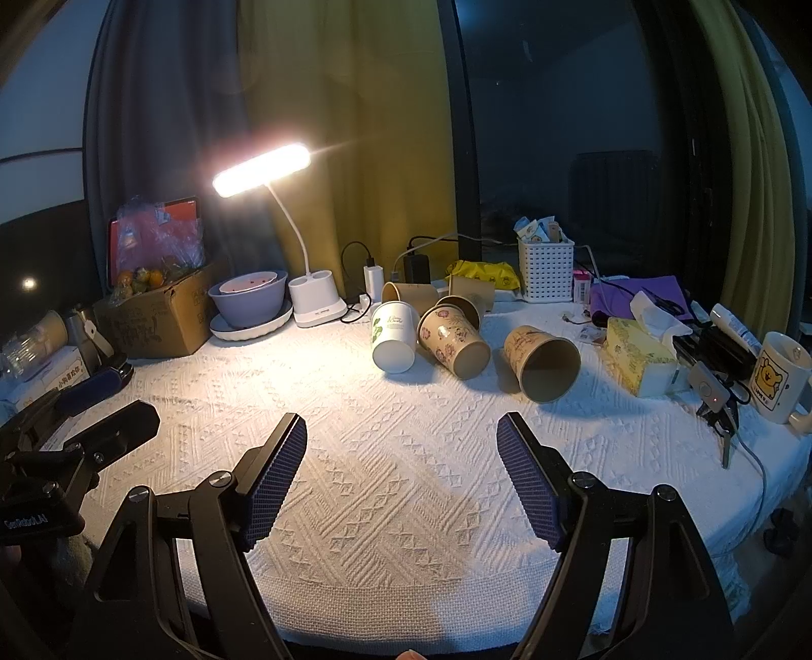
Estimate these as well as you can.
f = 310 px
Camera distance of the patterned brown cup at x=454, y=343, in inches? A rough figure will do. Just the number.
14
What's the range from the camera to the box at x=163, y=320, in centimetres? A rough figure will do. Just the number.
44
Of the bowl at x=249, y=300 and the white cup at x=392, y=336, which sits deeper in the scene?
bowl
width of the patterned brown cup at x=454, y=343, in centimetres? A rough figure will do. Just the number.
6
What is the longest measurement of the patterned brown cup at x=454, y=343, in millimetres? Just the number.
102
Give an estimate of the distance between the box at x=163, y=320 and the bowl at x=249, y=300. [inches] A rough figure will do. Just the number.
7
